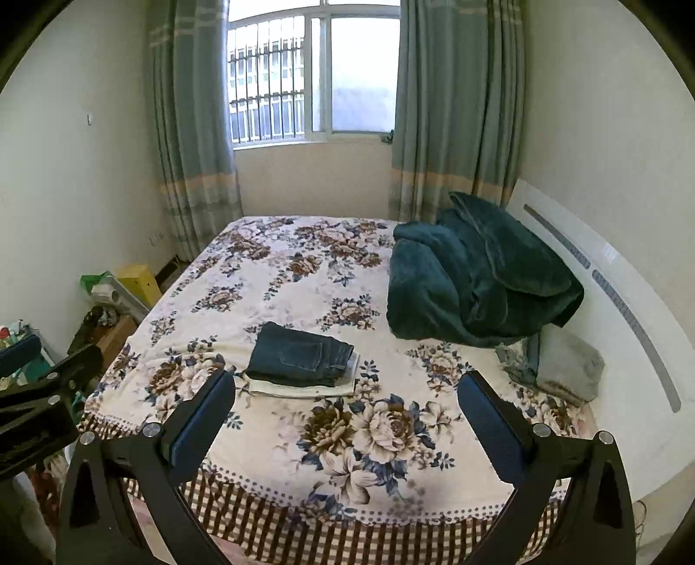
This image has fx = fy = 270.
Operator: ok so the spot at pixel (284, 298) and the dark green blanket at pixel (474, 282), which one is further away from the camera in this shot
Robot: The spot at pixel (284, 298).
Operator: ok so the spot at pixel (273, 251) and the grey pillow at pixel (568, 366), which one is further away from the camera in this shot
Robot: The spot at pixel (273, 251).
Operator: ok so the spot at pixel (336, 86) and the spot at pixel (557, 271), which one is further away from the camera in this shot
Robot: The spot at pixel (336, 86).
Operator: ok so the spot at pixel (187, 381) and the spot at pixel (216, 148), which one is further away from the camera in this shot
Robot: The spot at pixel (216, 148).
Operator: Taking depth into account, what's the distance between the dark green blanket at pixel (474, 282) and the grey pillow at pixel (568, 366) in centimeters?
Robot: 47.3 centimetres.
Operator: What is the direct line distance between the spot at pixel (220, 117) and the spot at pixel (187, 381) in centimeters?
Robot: 173.6 centimetres.
